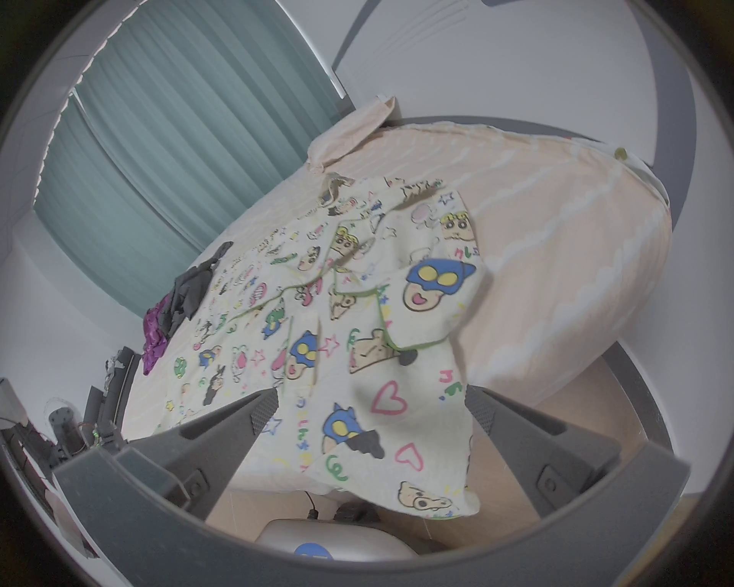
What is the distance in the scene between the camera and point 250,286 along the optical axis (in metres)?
0.349

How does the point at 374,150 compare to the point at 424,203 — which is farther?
the point at 374,150

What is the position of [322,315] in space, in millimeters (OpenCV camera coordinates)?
(-46, 23, 203)

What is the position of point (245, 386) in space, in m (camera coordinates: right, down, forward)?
(-0.144, 0.109, 0.198)

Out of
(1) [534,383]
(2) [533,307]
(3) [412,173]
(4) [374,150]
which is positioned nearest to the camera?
(1) [534,383]

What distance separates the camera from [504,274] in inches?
5.68

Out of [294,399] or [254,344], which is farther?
[254,344]

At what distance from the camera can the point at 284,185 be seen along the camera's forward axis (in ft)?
3.049

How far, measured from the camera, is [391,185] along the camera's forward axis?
28.5cm

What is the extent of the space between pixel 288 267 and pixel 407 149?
41.0 centimetres

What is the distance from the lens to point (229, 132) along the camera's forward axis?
1.005m

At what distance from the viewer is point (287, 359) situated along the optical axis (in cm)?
18.9

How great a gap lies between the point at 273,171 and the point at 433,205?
1595 millimetres

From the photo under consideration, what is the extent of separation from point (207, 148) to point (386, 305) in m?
1.852

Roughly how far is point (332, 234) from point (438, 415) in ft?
0.866

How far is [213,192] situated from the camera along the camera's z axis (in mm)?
1240

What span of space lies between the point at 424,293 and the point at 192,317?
665mm

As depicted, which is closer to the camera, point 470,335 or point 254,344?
point 470,335

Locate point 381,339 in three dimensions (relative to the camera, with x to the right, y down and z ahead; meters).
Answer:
(0.010, 0.031, 0.132)

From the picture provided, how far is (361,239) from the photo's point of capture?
0.823ft

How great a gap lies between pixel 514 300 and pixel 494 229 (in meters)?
0.080

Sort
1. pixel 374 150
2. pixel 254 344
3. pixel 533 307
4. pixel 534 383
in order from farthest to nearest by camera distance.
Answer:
pixel 374 150
pixel 254 344
pixel 533 307
pixel 534 383

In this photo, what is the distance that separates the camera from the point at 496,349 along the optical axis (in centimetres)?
11.6
